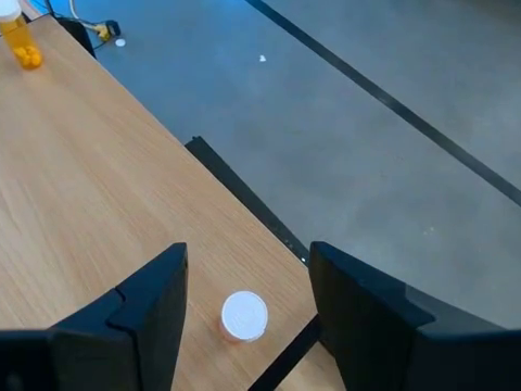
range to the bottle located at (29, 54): 32 cm.
